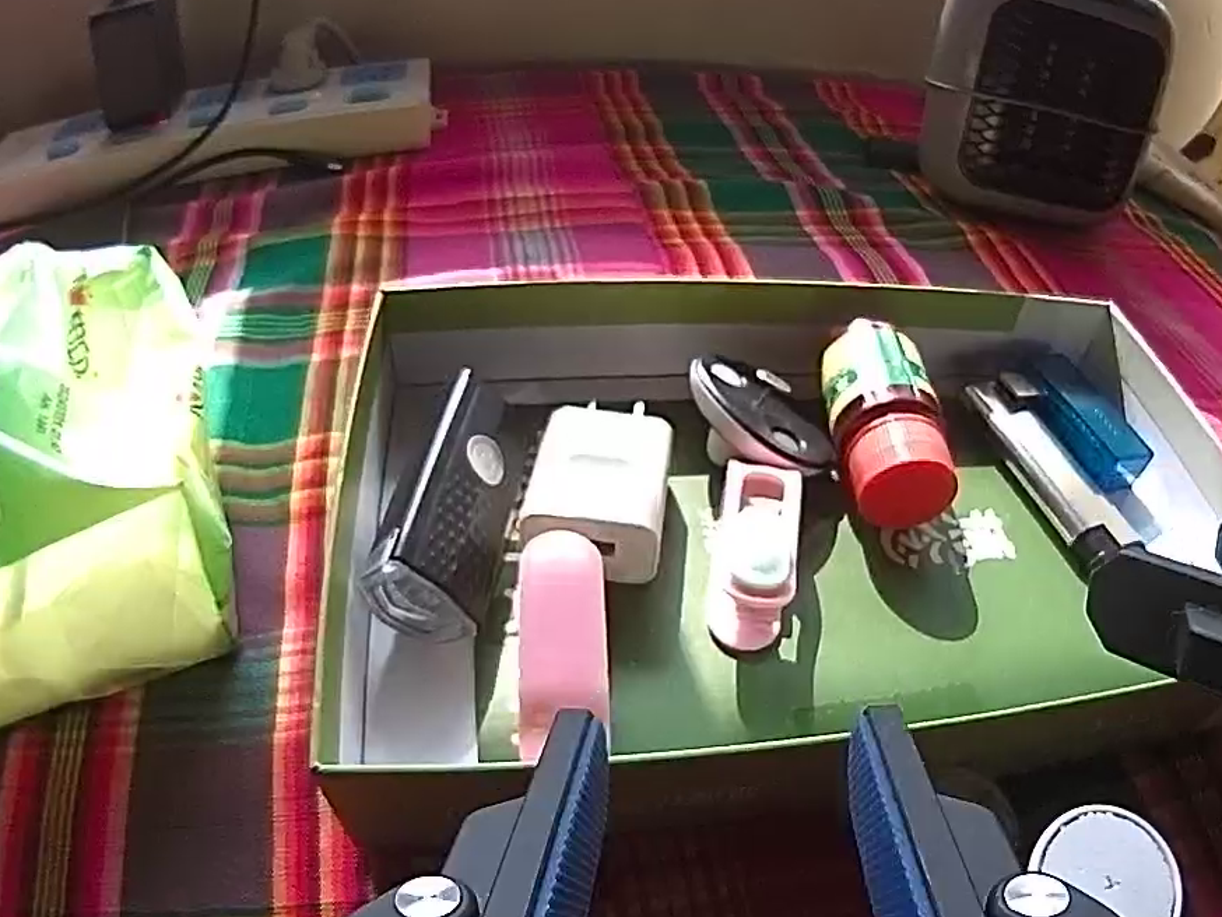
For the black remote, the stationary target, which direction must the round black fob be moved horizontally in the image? left
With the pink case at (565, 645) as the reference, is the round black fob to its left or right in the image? right
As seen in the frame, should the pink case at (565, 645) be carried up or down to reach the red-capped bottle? up
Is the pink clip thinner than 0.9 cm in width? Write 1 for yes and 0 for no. 0
